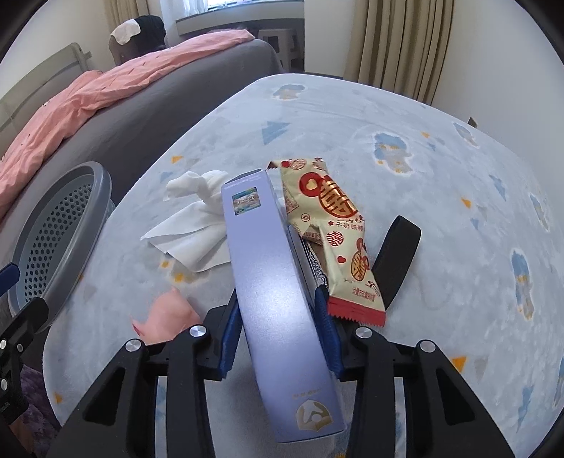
Prompt: From this vantage point, how far off is the point at (211, 316), in m? Use a full sentence.
Response: From where the picture was taken, the point at (211, 316) is about 0.089 m away.

Prompt: Give the depth of the lavender box at (276, 282) relative to the camera. In m, please. Use a full sentence.
Response: The depth at the lavender box at (276, 282) is 0.099 m.

Prompt: How much farther off is the patterned blanket at (424, 174) than the snack wrapper at (330, 228), in m? Use a full sentence.
Response: The extra depth of the patterned blanket at (424, 174) over the snack wrapper at (330, 228) is 0.093 m.

Prompt: Tell me how far into the scene the point at (345, 368) sits, measured from the camera. In m, please. Use a full sentence.
Response: Along the camera's viewing axis, the point at (345, 368) is 0.062 m out.

Prompt: Say how far the lavender box at (276, 282) is from the point at (376, 159). In m, please. Use a full sentence.
Response: distance from the lavender box at (276, 282) to the point at (376, 159) is roughly 0.190 m

